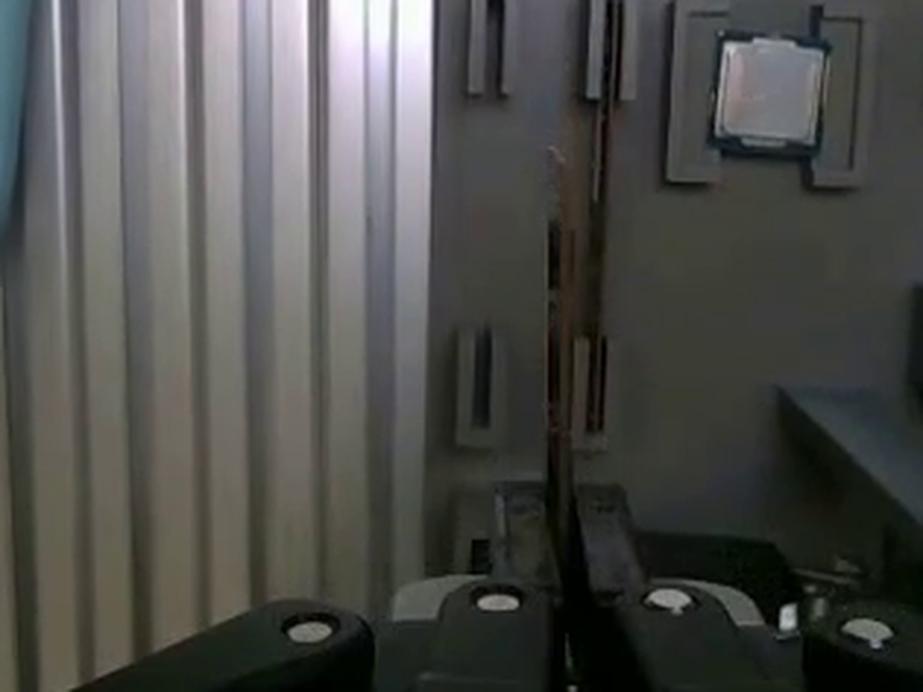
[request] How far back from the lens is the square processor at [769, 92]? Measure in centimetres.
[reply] I'd estimate 36.1 centimetres.
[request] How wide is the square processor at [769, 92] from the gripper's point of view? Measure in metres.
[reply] Just about 0.034 metres.
